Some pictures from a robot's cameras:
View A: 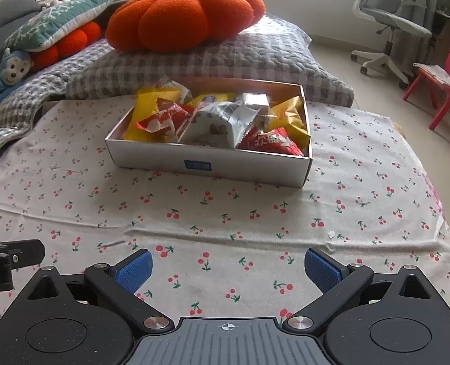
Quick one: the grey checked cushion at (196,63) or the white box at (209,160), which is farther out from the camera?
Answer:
The grey checked cushion, it's more distant.
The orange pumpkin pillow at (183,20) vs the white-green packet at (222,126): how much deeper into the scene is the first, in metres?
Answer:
0.111 metres, approximately.
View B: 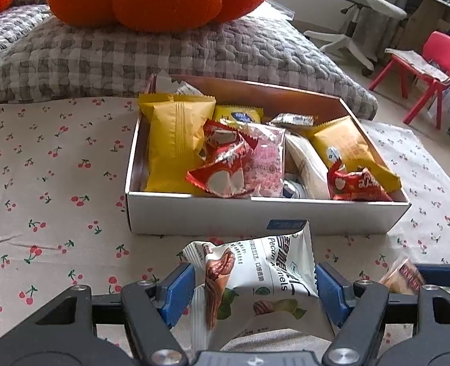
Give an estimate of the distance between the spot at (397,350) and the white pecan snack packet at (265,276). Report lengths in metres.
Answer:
Looks like 0.077 metres.
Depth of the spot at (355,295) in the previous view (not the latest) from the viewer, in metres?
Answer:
Looks like 0.066 metres.
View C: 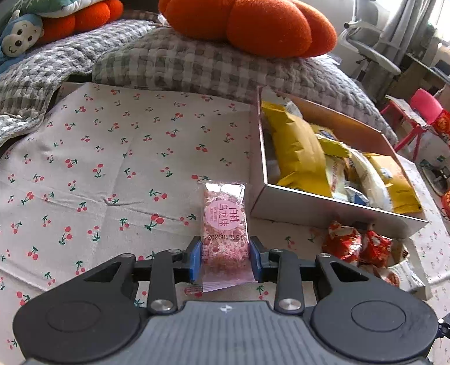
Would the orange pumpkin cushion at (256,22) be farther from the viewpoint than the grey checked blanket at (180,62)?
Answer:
No.
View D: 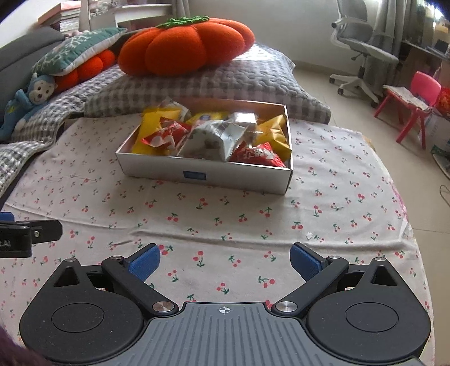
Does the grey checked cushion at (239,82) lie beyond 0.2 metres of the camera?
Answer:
Yes.
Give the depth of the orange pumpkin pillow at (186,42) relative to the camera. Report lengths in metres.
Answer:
Somewhere near 0.354 metres.
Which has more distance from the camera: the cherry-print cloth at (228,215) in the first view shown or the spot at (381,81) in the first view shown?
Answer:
The spot at (381,81) in the first view shown is more distant.
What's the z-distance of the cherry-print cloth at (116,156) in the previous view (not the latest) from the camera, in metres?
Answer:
About 0.221 metres.
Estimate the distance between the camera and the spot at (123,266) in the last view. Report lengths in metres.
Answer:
0.079 metres from the camera.
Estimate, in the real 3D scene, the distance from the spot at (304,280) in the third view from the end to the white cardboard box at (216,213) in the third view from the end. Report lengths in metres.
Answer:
Just about 0.102 metres.
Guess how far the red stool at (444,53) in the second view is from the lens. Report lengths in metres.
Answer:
Approximately 1.190 metres.
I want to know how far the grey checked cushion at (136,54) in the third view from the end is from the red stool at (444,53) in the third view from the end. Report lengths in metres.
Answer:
approx 1.631 metres
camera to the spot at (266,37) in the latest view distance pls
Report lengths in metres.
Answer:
Roughly 1.659 metres.
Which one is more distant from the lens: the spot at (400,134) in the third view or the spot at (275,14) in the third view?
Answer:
It would be the spot at (400,134) in the third view.
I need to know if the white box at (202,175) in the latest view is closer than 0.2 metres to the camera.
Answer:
No.
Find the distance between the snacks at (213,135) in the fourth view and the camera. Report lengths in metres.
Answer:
About 0.253 metres from the camera.
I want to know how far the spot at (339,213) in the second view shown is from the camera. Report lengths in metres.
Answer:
I'd estimate 0.237 metres.
